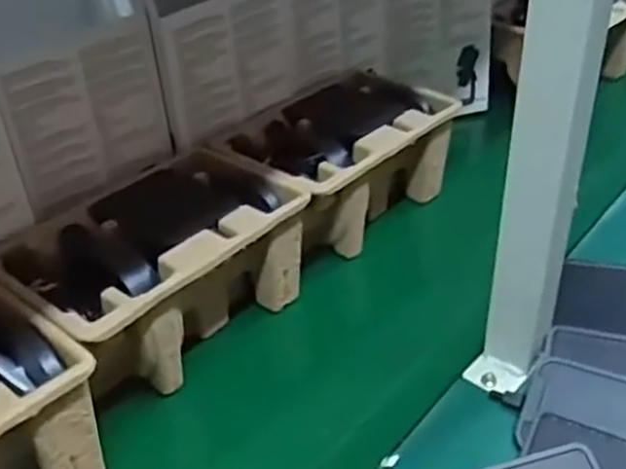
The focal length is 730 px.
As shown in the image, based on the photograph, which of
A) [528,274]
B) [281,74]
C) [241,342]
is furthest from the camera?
[281,74]

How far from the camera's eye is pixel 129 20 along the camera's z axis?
621mm

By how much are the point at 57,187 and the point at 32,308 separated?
156mm

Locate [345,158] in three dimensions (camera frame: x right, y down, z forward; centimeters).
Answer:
(3.0, -7.1, 67.1)

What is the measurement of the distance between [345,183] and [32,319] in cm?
27.6

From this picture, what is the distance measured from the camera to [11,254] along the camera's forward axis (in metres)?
0.537

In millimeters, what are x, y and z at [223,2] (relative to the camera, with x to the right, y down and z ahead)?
(-80, -209, 653)

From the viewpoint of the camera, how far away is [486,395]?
0.536 meters

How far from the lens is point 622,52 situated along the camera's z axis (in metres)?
0.970

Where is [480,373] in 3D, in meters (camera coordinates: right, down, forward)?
(0.129, 0.107, 0.555)

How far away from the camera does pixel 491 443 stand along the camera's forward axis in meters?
0.503

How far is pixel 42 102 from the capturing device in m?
0.575

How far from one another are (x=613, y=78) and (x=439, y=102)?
0.388 metres

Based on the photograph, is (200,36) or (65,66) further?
(200,36)

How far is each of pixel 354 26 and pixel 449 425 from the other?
462 mm

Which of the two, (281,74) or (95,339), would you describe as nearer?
(95,339)

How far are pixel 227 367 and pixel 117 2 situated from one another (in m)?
0.338

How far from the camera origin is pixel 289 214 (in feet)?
1.921

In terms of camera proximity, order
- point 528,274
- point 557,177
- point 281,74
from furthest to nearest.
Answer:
point 281,74 → point 528,274 → point 557,177

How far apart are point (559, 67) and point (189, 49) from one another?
0.336 m

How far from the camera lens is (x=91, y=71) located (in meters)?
0.595

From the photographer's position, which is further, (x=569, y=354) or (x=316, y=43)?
(x=316, y=43)

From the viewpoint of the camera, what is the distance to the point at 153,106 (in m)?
0.654
